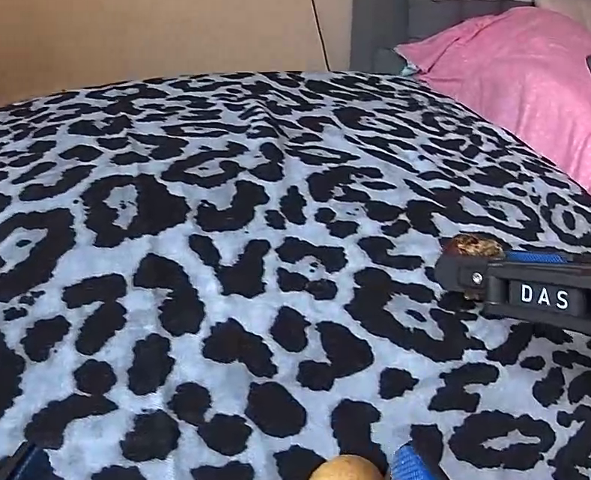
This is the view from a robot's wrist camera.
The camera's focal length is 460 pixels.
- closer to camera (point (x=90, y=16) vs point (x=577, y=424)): Point (x=577, y=424).
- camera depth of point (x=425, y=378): 0.202 metres.
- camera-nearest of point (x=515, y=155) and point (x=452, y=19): Point (x=515, y=155).
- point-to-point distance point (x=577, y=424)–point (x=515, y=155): 0.324 metres.
